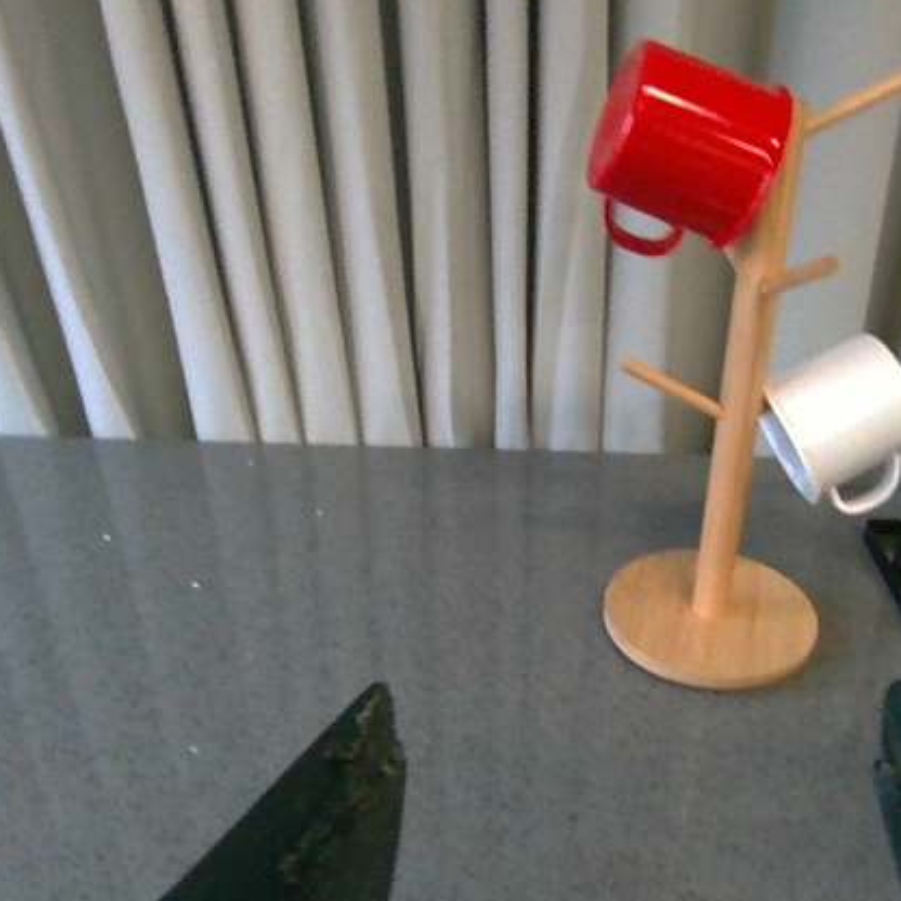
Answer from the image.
(1) What vertical jog, in the gripper's frame, puts the fingertips in line with the red mug at x=694, y=144?
Solution: Should be 2.4cm up.
(2) How far in front of the end effector tip, along its axis, is the red mug at x=694, y=144?
Solution: Something like 31.1cm.
(3) my fingertips and the small white mug at x=845, y=421, less than 80cm apart? (Y/N)
Solution: Y.
(4) How far would my fingertips travel in a straight line to get to the wooden mug tree at x=717, y=414?
Solution: Estimated at 36.6cm.
(5) gripper has to go left to reach the red mug at x=694, y=144? (Y/N)
Solution: N.
